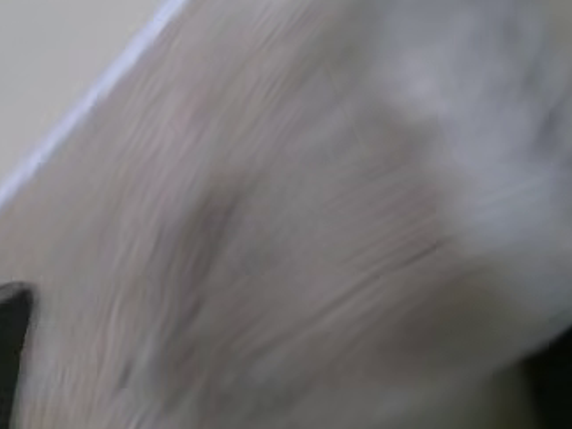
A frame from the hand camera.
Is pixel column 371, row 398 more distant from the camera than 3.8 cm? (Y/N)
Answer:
Y
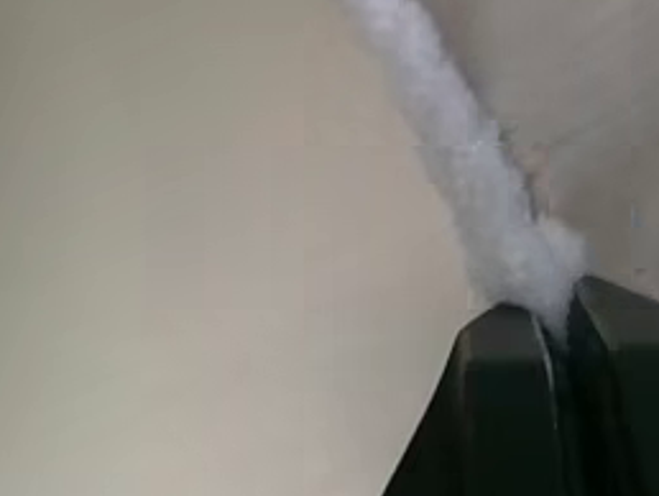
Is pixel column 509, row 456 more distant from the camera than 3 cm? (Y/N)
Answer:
Y
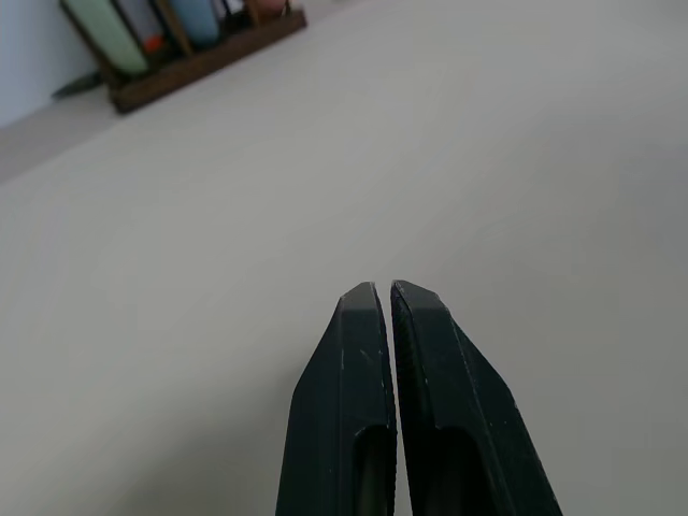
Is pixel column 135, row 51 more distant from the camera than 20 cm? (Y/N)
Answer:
Y
